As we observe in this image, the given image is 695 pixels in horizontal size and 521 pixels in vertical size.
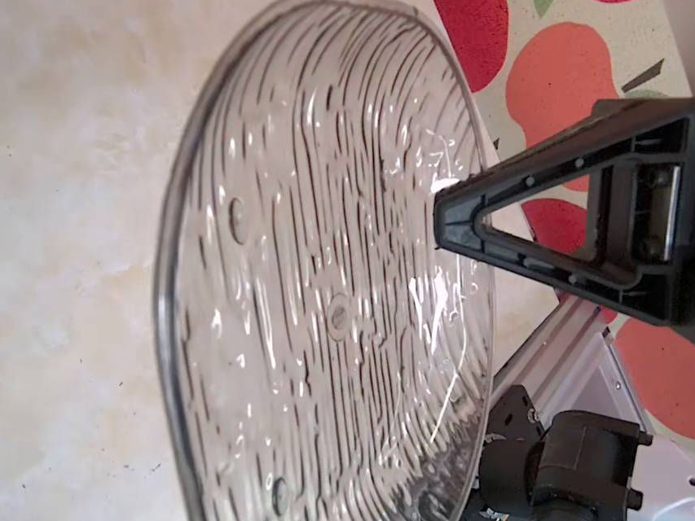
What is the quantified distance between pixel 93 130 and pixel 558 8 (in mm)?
511

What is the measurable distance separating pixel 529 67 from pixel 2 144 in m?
0.57

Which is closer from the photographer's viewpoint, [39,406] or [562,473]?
[39,406]

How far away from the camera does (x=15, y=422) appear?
0.30 metres

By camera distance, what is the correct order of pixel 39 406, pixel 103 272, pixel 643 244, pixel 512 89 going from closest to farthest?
pixel 643 244 → pixel 39 406 → pixel 103 272 → pixel 512 89

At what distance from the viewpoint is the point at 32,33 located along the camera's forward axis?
0.35m

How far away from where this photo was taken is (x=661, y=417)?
2.449 feet

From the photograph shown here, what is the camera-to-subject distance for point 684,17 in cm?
18.7

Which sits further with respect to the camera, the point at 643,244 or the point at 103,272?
the point at 103,272

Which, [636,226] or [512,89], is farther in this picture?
[512,89]

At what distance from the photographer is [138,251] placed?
36.8 cm

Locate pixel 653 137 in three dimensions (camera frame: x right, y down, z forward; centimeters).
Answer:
(9.3, -3.5, 17.4)

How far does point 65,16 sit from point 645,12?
0.54 m

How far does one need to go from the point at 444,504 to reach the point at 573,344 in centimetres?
54.1

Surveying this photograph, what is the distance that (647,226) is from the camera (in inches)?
7.30

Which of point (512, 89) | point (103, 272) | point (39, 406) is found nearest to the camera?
point (39, 406)

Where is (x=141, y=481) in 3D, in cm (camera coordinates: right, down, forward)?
(-13.2, 13.2, 34.0)

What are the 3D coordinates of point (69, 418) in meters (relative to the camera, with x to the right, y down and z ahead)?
(-0.169, 0.090, 0.322)

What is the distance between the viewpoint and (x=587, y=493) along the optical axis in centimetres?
40.8

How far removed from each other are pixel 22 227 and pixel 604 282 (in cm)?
31.9

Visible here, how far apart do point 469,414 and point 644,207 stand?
3.66 inches

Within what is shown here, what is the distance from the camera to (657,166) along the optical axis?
0.18 metres

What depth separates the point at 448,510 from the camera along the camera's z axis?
19.6cm
